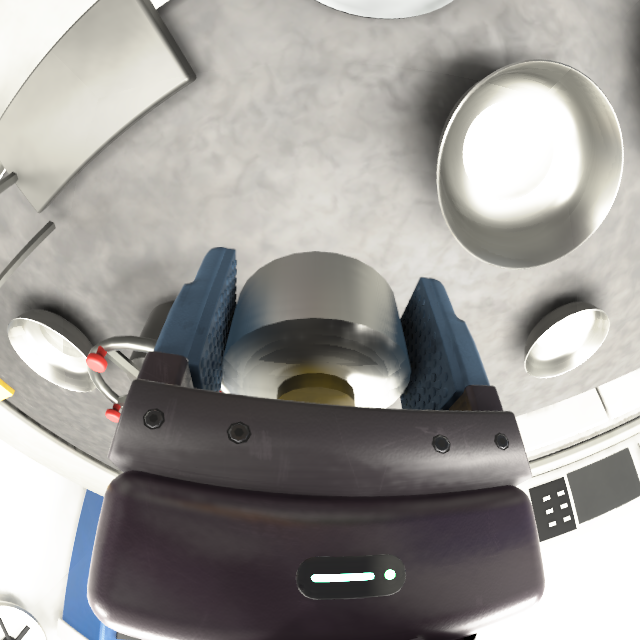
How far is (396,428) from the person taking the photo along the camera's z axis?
2.63 inches

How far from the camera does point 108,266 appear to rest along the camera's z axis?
0.400 meters

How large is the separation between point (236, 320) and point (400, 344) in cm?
5.7

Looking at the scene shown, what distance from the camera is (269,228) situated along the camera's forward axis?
0.368 m

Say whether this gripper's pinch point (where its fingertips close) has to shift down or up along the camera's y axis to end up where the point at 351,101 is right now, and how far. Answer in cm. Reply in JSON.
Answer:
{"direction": "up", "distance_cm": 20.0}

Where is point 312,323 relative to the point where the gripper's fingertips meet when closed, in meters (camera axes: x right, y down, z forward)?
(-0.003, 0.010, -0.036)

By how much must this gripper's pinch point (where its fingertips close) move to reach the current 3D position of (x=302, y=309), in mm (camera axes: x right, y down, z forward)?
(-6, 5, -34)

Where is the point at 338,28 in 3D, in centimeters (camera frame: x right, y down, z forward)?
(1.7, -26.0, 21.1)

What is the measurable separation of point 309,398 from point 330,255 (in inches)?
2.00

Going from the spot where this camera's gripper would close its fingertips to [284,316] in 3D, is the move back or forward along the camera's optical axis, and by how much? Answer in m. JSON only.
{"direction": "back", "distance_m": 0.035}

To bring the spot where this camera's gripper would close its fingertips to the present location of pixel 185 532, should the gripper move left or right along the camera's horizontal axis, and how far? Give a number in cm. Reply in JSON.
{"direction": "left", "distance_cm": 2.4}

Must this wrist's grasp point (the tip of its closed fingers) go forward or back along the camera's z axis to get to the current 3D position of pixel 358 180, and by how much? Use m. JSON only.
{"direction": "forward", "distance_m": 0.194}

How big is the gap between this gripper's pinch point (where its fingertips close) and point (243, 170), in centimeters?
25.1

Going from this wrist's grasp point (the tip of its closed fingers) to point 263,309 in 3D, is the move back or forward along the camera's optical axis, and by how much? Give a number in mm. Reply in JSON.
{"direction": "back", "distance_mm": 29}

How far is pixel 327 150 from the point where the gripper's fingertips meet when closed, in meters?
0.236

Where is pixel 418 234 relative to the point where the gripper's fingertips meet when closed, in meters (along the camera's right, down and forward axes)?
(0.117, -0.094, 0.239)

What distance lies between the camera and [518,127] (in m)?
0.258

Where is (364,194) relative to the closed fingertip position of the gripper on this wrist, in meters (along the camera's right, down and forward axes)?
(0.047, -0.128, 0.205)

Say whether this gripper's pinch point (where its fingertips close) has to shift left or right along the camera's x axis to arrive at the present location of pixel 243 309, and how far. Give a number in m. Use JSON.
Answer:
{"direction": "left", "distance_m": 0.028}

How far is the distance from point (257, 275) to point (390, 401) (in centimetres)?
7.1
